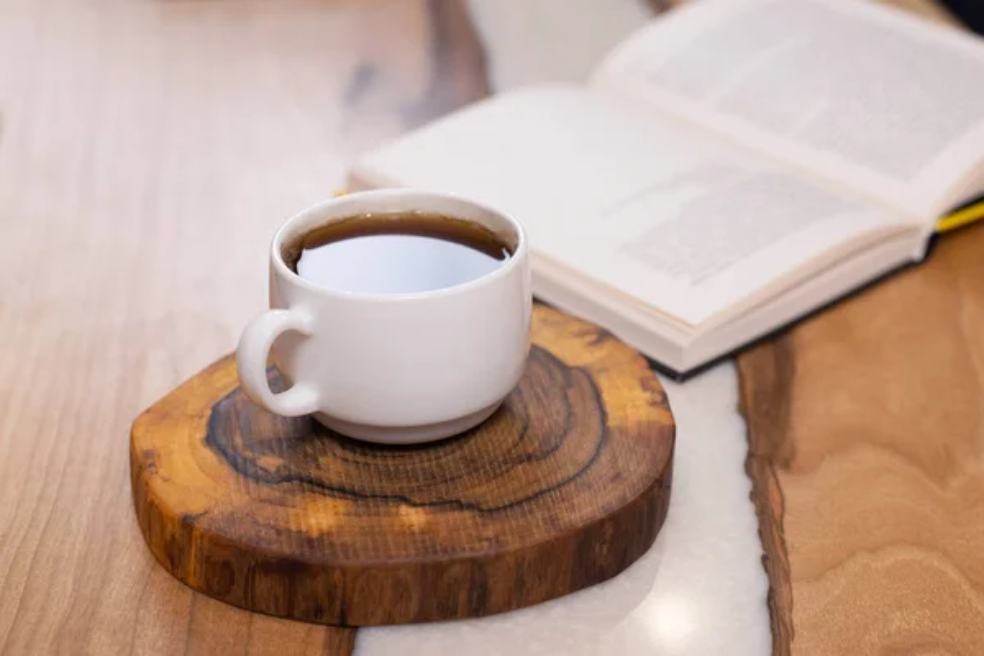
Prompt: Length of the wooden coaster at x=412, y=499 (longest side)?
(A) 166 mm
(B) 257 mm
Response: A

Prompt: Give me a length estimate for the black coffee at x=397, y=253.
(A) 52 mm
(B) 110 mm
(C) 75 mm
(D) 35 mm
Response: C

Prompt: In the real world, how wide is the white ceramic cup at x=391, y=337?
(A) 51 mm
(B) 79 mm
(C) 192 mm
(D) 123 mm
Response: B

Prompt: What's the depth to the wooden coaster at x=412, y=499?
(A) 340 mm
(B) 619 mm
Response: B

